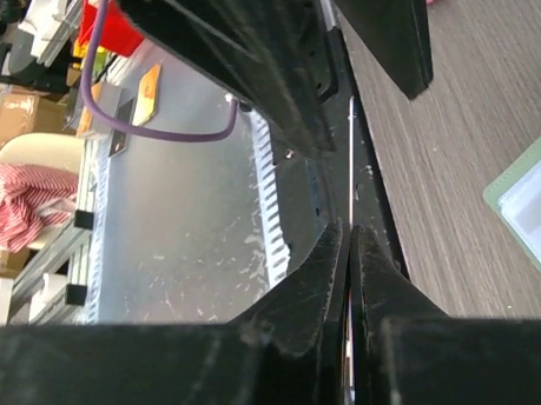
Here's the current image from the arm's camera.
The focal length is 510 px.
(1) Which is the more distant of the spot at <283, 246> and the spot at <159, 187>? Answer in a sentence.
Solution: That's the spot at <159, 187>.
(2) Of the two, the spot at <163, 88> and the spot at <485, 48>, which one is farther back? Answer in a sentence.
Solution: The farther one is the spot at <163, 88>.
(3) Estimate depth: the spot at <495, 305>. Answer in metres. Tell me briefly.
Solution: 0.268 meters or so.
